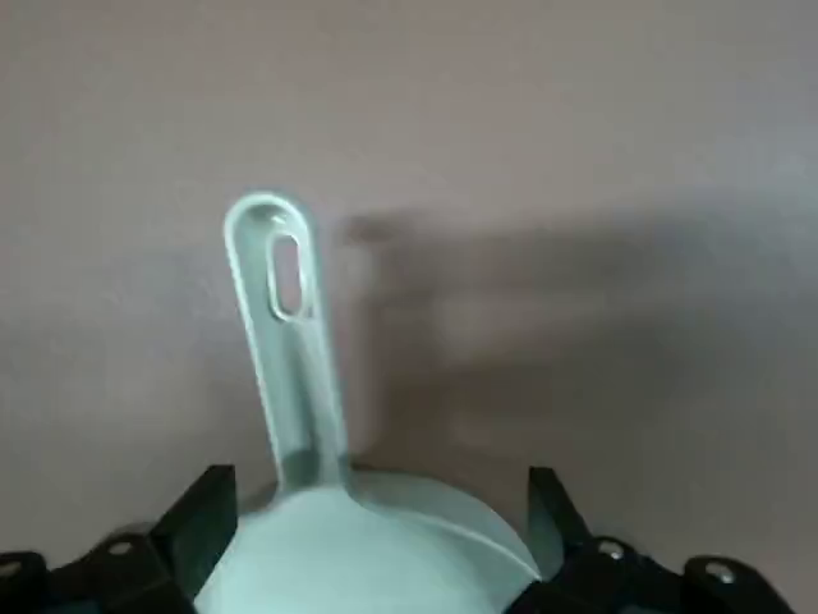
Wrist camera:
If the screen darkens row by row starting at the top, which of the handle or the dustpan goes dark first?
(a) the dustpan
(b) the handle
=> (b)
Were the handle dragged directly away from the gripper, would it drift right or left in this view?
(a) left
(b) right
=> (a)
